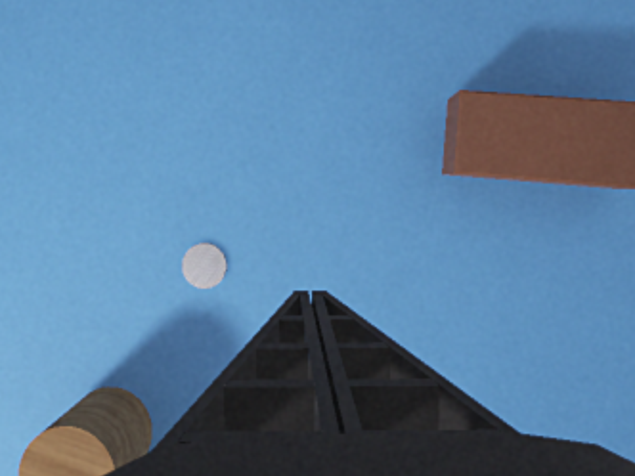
**Question:** Does the coin at pixel (203, 266) appear closer to the camera than the block at pixel (547, 140) in this picture?
(a) No
(b) Yes
**Answer:** (a)

**Question:** The cylinder at pixel (85, 444) and the coin at pixel (203, 266): distance?
(a) 10 centimetres
(b) 5 centimetres
**Answer:** (a)

**Question:** What's the camera's distance to the surface at (326, 108)?
(a) 32 centimetres
(b) 47 centimetres
(c) 68 centimetres
**Answer:** (a)

**Question:** Let me check the distance from the block at pixel (547, 140) to the surface at (241, 337).
(a) 31 centimetres
(b) 19 centimetres
**Answer:** (b)

**Question:** Give me the depth of the cylinder at pixel (85, 444).
(a) 13 centimetres
(b) 29 centimetres
**Answer:** (b)

**Question:** Give me the depth of the surface at (630, 21).
(a) 31 centimetres
(b) 14 centimetres
**Answer:** (a)

**Question:** Estimate the true distance between the surface at (601, 44) and the surface at (326, 108).
(a) 7 centimetres
(b) 15 centimetres
(c) 3 centimetres
(d) 32 centimetres
**Answer:** (b)

